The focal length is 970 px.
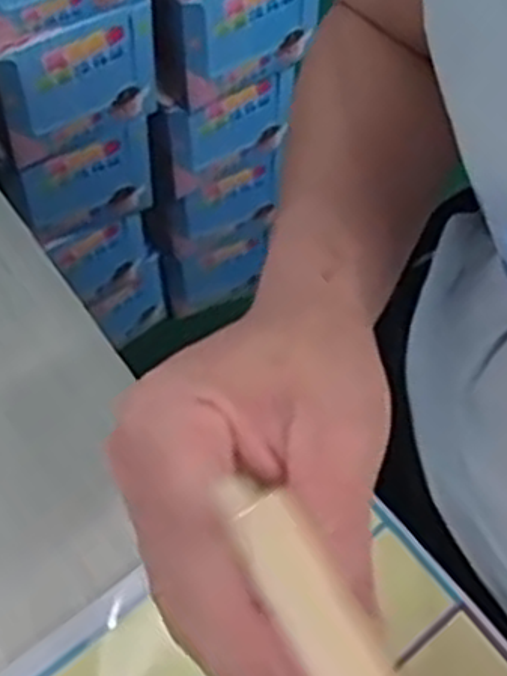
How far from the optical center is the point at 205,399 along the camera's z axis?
0.841 feet

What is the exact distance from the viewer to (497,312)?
427 millimetres

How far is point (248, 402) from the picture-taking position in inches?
10.16

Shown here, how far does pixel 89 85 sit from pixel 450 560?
1.865 feet

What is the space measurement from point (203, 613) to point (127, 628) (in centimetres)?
17.2

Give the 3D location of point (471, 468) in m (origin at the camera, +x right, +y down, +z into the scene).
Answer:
(0.086, 0.051, 0.398)

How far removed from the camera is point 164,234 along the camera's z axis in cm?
107.9

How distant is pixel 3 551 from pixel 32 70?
478 mm

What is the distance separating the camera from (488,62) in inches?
11.00

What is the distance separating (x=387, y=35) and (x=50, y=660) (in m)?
0.28

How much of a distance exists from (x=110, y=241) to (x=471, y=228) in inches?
24.05

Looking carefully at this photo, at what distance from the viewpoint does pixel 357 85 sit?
0.39m

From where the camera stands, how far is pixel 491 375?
40.8 centimetres

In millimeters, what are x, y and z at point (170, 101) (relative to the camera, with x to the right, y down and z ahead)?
(-78, -223, 900)

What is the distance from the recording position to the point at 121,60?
82.7 centimetres

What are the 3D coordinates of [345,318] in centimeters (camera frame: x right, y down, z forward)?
(2.6, -0.6, 28.1)

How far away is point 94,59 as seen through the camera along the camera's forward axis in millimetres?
808

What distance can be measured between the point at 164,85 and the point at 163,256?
0.27 meters
